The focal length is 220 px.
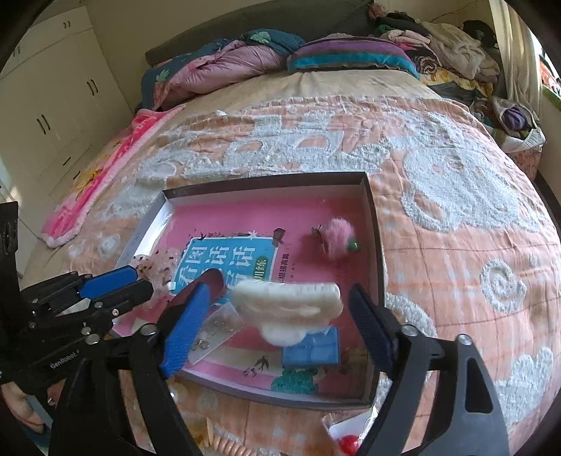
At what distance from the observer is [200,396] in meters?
0.14

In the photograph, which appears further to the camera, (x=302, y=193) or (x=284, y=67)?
(x=284, y=67)

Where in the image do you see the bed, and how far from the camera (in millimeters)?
(456, 182), 224 millimeters

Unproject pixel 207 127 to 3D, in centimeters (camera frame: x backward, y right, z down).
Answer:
(-52.0, -19.6, -28.2)

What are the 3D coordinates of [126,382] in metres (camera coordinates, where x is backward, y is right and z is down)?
(-0.155, -0.178, 0.177)

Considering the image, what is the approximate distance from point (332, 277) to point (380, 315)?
109mm

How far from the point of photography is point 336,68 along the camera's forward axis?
2.463ft

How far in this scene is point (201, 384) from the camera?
0.396 ft

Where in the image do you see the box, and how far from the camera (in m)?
(373, 225), 0.180 m

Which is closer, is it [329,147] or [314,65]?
[329,147]

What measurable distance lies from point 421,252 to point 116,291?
0.27m

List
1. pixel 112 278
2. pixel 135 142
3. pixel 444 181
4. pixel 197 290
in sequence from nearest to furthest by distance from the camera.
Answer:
pixel 197 290 < pixel 112 278 < pixel 444 181 < pixel 135 142

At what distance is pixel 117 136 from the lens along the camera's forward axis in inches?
43.36

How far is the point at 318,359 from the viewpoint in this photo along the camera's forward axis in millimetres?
128

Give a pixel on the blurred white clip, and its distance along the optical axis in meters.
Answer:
(291, 309), 0.109 meters

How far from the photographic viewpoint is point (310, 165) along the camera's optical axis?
31.5 centimetres

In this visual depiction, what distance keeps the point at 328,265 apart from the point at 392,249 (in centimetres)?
6.8

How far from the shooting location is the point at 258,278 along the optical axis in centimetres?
20.7

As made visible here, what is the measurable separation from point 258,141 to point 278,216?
0.720 feet

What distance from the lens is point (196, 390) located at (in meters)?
0.15
